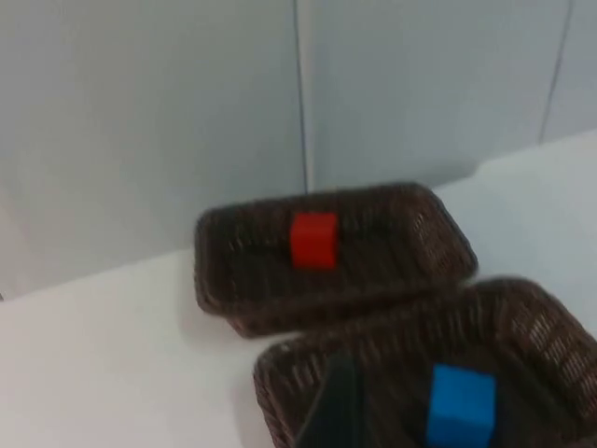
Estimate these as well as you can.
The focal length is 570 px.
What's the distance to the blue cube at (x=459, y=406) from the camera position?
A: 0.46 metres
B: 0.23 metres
A
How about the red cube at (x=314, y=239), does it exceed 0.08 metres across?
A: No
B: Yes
A
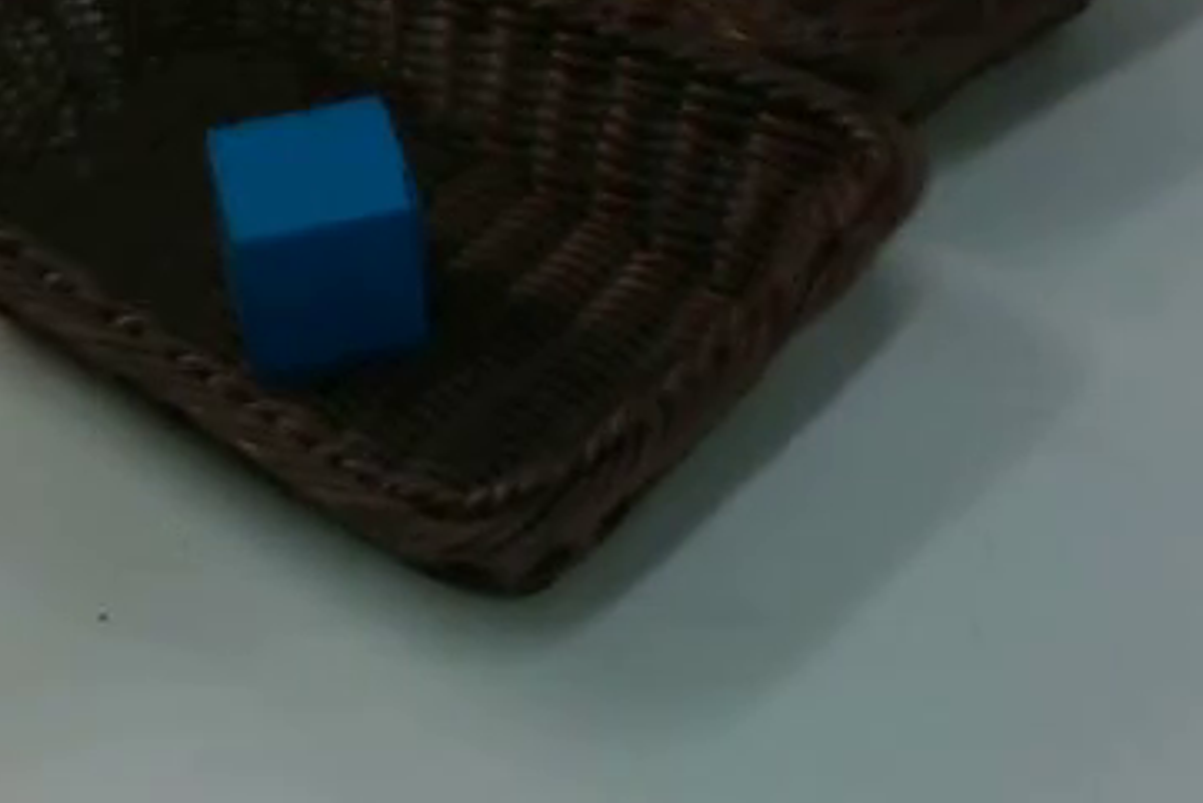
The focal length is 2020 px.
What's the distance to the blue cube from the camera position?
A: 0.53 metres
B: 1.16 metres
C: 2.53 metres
A
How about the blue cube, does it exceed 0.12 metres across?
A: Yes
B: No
B
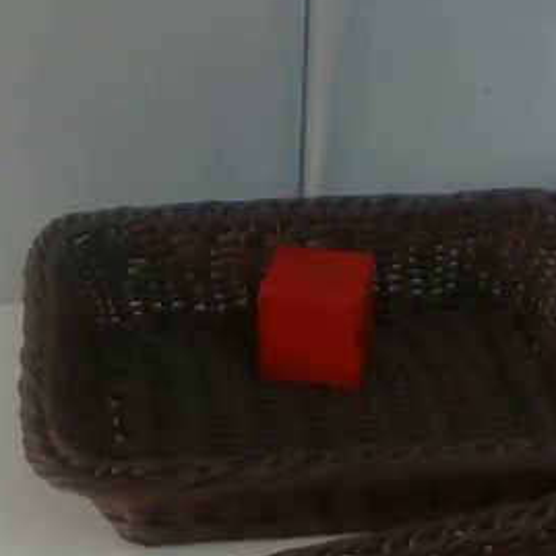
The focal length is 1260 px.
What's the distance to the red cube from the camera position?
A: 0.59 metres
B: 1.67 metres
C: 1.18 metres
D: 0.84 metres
A
